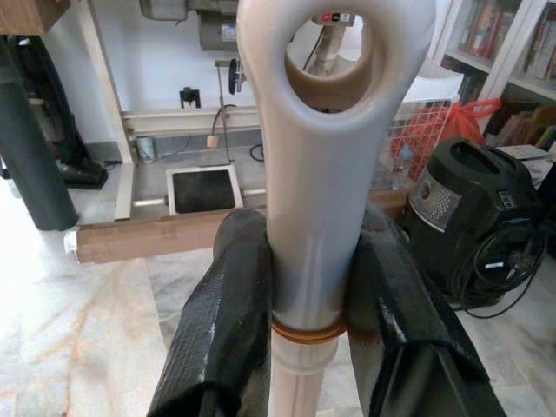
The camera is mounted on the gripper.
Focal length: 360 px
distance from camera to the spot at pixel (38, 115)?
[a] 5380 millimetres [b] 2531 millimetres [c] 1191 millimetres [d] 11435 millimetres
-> c
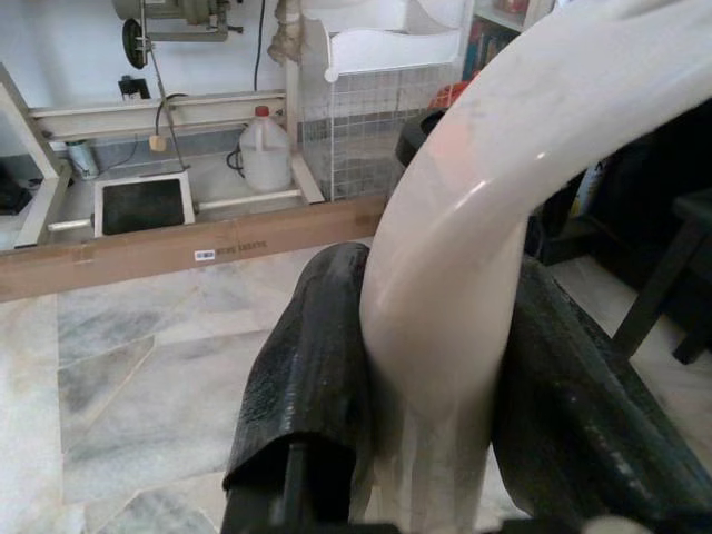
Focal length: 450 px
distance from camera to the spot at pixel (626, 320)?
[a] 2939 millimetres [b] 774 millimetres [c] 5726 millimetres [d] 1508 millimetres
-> b
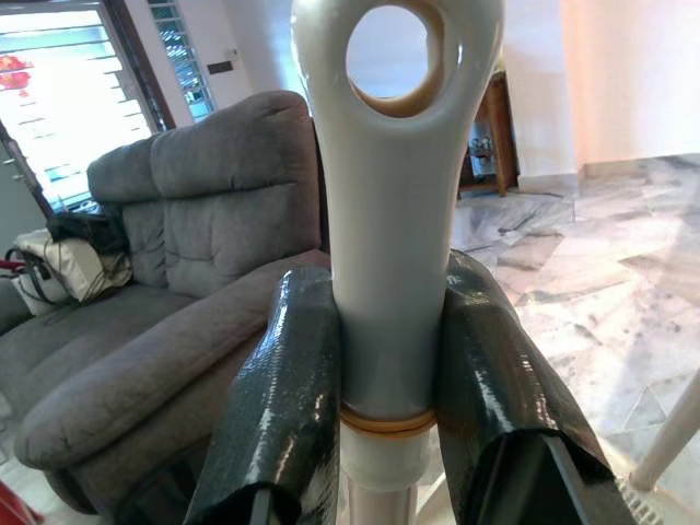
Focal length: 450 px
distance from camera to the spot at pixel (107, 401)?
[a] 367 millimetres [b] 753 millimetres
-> b
